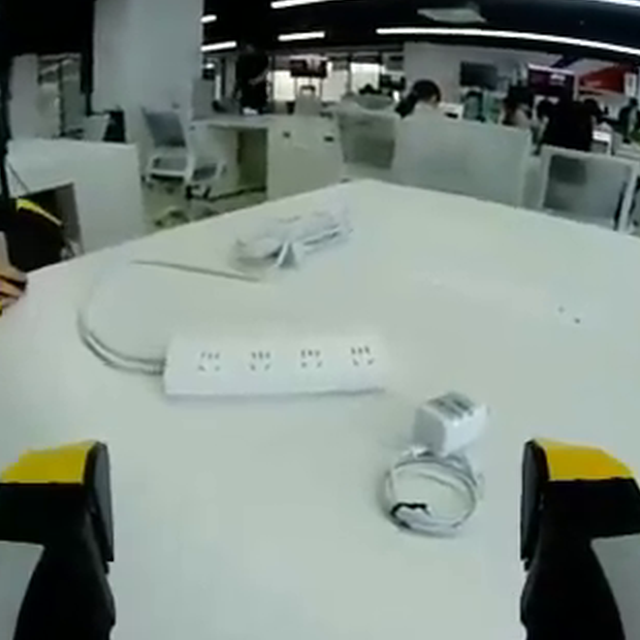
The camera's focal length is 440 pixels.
**Which one's nearer, the power strip or the charger?
a. the charger
b. the power strip**
a

**From the image, estimate how long the power strip really is.
a. 14.6 inches
b. 7.7 inches**
b

